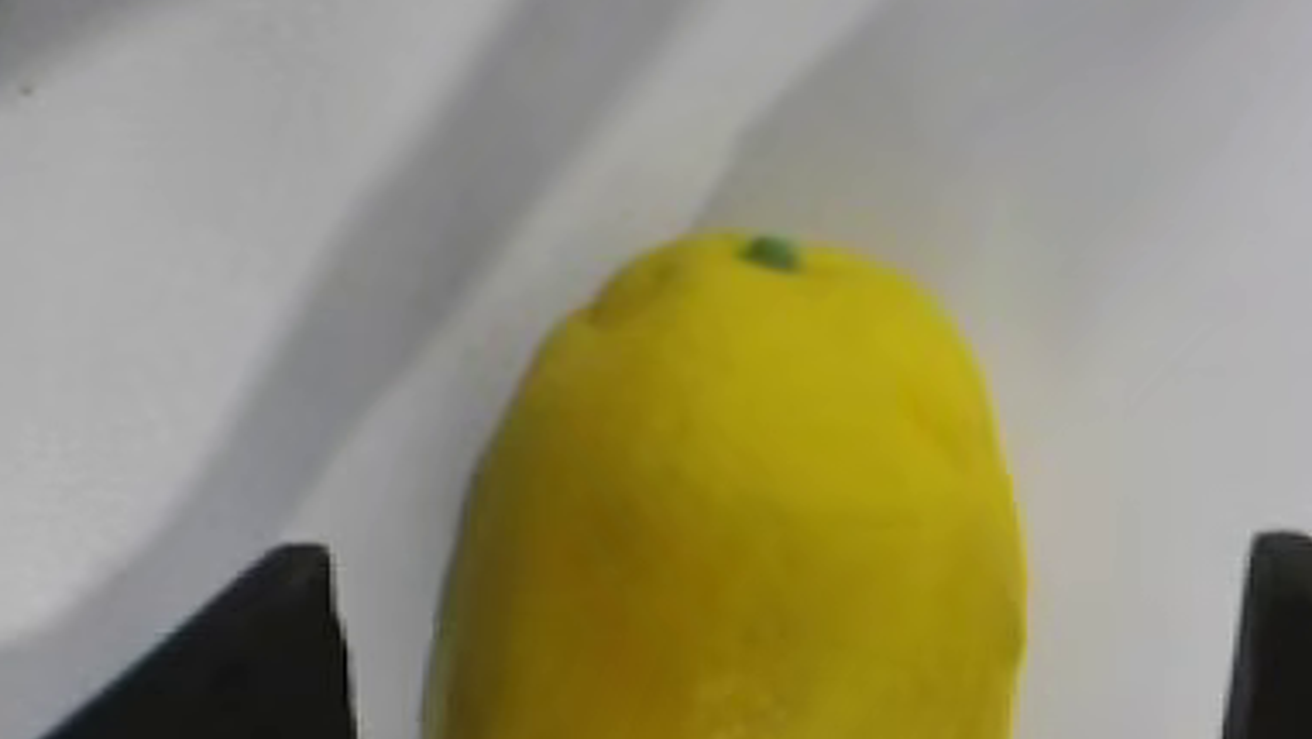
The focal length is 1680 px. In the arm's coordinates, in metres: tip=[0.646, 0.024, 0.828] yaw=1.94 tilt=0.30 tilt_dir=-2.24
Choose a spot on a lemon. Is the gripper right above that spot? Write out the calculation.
Lemon: pixel (719, 641)
Going straight down, the gripper lands at: (792, 617)
Offset right in the image ≈ -0.006 m
Offset up in the image ≈ -0.001 m
Image right, in the arm's axes = (cos(yaw), sin(yaw)) = (cos(1.94), sin(1.94)) = (-0.361, 0.933)
Image up, in the arm's axes = (-sin(yaw), cos(yaw)) = (-0.933, -0.361)
Move = offset right × image right + offset up × image up = -0.006 × (-0.361, 0.933) + (-0.001) × (-0.933, -0.361) = (0.003, -0.005) m
New position = tip + move = (0.646, 0.024) + (0.003, -0.005) = (0.649, 0.019) m
Length of the move = √(0.003² + (-0.005)²) = 0.006 m
Lined up (within 0.02 m)? 0.006 < 0.02, so yes
